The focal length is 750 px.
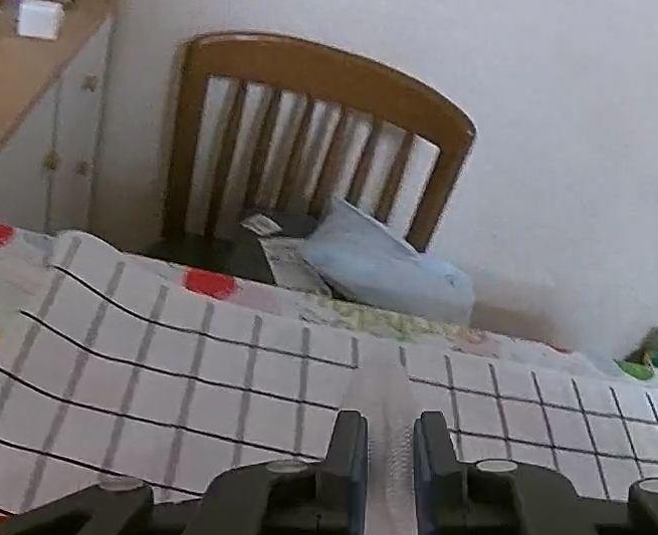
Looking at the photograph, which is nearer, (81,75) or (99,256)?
(99,256)

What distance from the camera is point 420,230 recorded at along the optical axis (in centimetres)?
115.2

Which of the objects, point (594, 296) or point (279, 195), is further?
point (594, 296)

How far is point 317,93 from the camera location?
111.0cm

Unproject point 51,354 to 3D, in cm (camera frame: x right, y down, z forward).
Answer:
(-18.6, 5.9, 47.9)

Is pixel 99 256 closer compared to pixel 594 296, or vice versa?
pixel 99 256

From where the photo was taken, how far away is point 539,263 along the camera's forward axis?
1404 mm

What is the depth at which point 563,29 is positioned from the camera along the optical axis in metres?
1.153

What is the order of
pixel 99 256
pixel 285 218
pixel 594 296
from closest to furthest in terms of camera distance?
1. pixel 99 256
2. pixel 285 218
3. pixel 594 296

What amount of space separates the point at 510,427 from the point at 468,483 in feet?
1.541

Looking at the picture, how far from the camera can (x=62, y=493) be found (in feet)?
1.328

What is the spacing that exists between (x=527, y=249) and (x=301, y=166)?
476 mm

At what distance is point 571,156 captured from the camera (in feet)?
4.206

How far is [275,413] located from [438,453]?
0.400m

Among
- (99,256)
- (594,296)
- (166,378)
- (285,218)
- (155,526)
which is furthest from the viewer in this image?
(594,296)

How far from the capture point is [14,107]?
71.9cm

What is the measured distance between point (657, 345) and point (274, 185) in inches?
36.11

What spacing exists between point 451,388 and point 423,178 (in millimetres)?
641

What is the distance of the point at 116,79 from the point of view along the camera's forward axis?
3.862 ft

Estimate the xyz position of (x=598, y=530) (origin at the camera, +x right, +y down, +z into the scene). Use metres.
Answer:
(0.033, 0.033, 0.085)

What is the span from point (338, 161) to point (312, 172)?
0.055m

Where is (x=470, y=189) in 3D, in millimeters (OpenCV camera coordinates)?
(250, -139, 1313)

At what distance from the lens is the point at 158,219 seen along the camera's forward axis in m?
1.323
